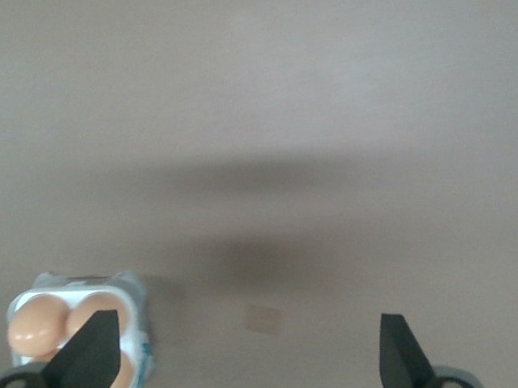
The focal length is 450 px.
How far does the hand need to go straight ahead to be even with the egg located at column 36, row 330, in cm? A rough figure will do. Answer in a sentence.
Along the gripper's pointing direction, the egg located at column 36, row 330 lies ahead of the fingertips by 15 cm.
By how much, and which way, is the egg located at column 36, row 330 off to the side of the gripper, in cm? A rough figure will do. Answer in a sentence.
With respect to the gripper tips, the lateral displacement of the egg located at column 36, row 330 is 17 cm left.
